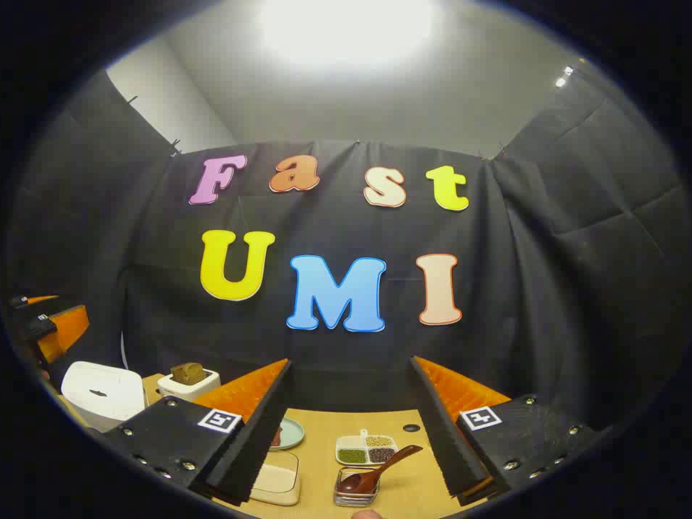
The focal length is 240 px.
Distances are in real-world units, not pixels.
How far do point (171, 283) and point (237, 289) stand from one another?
31.5cm

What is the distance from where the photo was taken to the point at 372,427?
0.560 metres

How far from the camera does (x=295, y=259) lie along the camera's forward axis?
891 millimetres

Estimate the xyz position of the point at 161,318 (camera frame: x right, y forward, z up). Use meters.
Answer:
(-0.763, 0.707, -0.270)

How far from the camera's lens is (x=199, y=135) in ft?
6.110

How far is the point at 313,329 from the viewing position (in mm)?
815

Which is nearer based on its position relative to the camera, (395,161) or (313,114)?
(395,161)

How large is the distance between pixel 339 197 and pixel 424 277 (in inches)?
20.75

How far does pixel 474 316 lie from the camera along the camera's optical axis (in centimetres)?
81.9

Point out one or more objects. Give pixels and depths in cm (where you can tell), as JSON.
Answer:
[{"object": "small clear square holder", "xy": [356, 489]}, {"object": "table", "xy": [355, 422], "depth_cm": 60.3}]

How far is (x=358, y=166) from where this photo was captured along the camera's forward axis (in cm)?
107.2

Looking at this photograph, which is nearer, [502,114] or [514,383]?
[514,383]

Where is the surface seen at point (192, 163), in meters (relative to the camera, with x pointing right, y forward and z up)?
(-0.819, 0.944, 0.588)

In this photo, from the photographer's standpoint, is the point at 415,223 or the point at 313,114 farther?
the point at 313,114

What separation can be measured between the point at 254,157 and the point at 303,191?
37.3cm

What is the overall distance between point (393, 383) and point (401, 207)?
0.832 m

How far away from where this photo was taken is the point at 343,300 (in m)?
0.848

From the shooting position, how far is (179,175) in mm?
911
